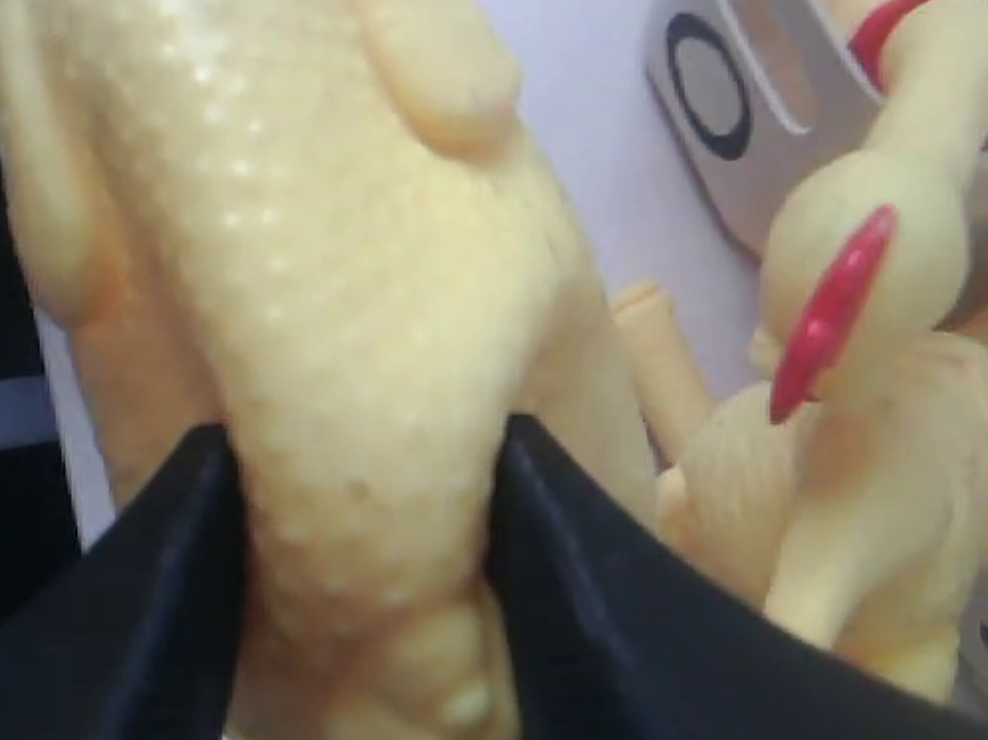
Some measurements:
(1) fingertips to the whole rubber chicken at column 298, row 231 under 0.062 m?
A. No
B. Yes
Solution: B
